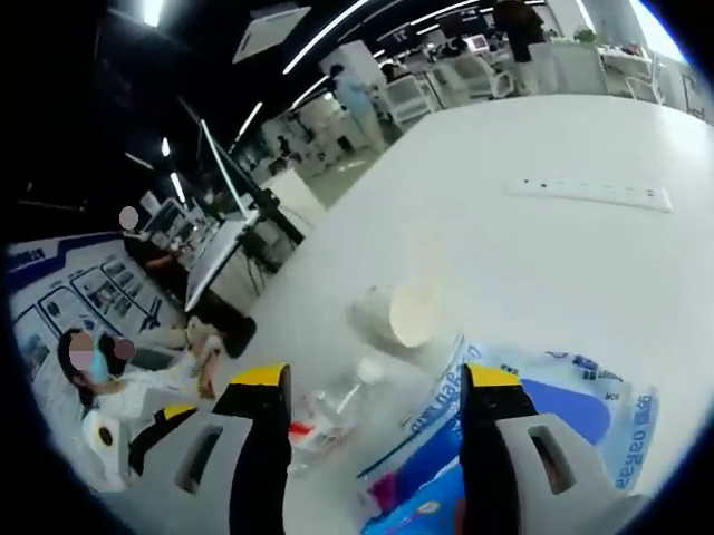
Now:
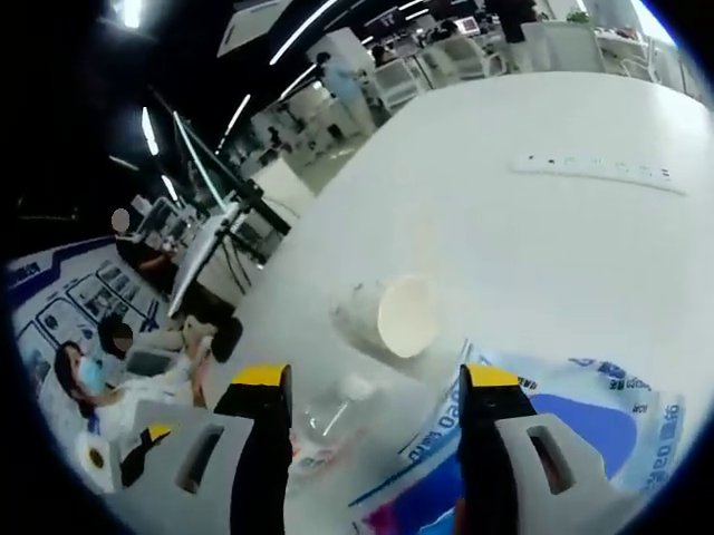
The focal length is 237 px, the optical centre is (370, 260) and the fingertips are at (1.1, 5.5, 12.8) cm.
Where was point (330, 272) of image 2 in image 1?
[344, 277]
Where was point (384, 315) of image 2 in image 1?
[395, 312]
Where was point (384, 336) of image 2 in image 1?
[394, 329]
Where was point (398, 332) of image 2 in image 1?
[406, 326]
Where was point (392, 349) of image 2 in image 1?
[401, 336]
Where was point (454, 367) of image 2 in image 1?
[449, 354]
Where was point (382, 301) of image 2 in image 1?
[393, 301]
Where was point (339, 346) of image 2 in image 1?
[353, 337]
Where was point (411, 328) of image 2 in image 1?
[417, 323]
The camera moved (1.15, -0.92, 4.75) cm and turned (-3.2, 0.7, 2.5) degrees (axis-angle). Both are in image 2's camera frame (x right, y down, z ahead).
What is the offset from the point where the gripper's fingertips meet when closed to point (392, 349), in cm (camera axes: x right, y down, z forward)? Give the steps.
Same point in image 1: (401, 336)
Lens distortion: small
With the camera's turn undone = (401, 336) rotated by (3.2, -0.7, -2.5) degrees = (401, 320)
Parallax in y = 320 − 349 = -29 px
Pixels from centre = 320 − 260 = 60 px
Depth = (focal length × move down − pixels from centre × move ahead) / parallax = (237 × (-0.92) − 60 × 4.75) / (-29) = (-218.04 − 285) / (-29) = -503.04 / (-29) = 17.3 cm
Right of the camera ≈ 1.7 cm
Down from the camera ≈ 6.9 cm
From the fingertips = (right, down, depth) − fingertips = (1.7, 6.9, 17.3) − (1.1, 5.5, 12.8) = (0.6, 1.4, 4.5) cm
Between the fingers? no
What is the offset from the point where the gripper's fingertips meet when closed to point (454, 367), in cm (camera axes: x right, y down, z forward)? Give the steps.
Same point in image 1: (449, 354)
Lens distortion: noticeable, but triangulation still works here
With the camera's turn undone = (449, 354) rotated by (3.2, -0.7, -2.5) degrees = (448, 335)
Parallax in y = 335 − 367 = -32 px
Pixels from centre = 335 − 260 = 75 px
Depth = (focal length × move down − pixels from centre × move ahead) / parallax = (237 × (-0.92) − 75 × 4.75) / (-32) = (-218.04 − 356.25) / (-32) = -574.29 / (-32) = 17.9 cm
Right of the camera ≈ 7.2 cm
Down from the camera ≈ 9.2 cm
From the fingertips = (right, down, depth) − fingertips = (7.2, 9.2, 17.9) − (1.1, 5.5, 12.8) = (6.1, 3.7, 5.1) cm
Between the fingers? no
